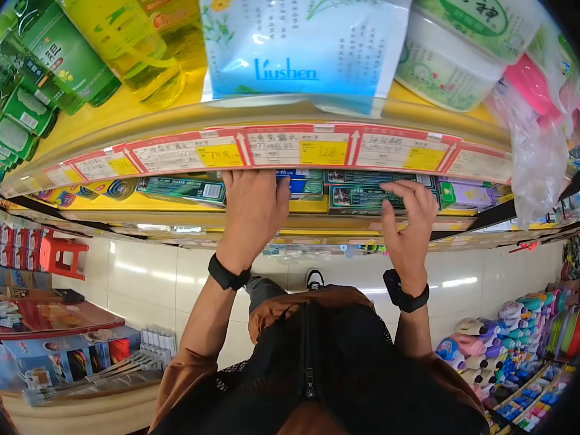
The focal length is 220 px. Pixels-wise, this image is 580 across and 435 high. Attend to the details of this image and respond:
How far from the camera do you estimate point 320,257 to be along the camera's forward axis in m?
1.13

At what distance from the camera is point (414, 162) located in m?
0.14

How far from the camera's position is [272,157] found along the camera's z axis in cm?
14.3

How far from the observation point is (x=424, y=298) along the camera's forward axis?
300mm

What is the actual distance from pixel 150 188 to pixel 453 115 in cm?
44.8

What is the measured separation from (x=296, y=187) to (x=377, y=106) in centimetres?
25.3

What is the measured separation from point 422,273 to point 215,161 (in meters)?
0.33

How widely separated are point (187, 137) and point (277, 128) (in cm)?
5.9

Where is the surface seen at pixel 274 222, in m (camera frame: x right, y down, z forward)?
(-0.020, 0.006, 0.287)

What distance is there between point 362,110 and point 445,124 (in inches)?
2.21

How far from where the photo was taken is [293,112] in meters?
0.12

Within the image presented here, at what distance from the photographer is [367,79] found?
9.6cm

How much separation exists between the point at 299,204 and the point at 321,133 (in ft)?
0.88

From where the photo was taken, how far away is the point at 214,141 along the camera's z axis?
0.424 feet

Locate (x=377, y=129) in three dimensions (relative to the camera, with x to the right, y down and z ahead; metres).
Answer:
(0.053, -0.051, 0.117)

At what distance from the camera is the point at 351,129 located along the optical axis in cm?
11.8

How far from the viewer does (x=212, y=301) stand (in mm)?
281

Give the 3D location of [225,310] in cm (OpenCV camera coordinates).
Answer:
(-9.2, 13.7, 29.5)
